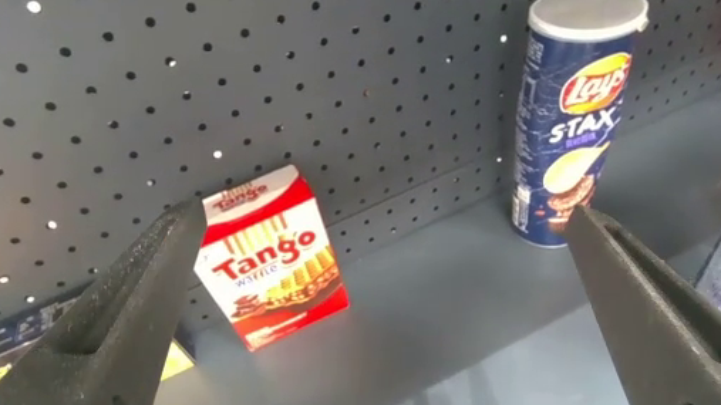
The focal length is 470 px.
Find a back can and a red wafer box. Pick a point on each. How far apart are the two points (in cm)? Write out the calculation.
Back can: pixel (576, 118), depth: about 34.7 cm
Red wafer box: pixel (273, 256), depth: about 35.6 cm
Offset in the image plane: about 25.0 cm
Depth offset = 35.6 - 34.7 = 0.9 cm
Straight-line distance = sqrt(offset in the image plane^2 + depth offset^2) = sqrt(25.0^2 + 0.9^2) = 25.0 cm
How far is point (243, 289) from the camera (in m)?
0.365
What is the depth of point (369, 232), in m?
0.461
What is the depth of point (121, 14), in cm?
26.4
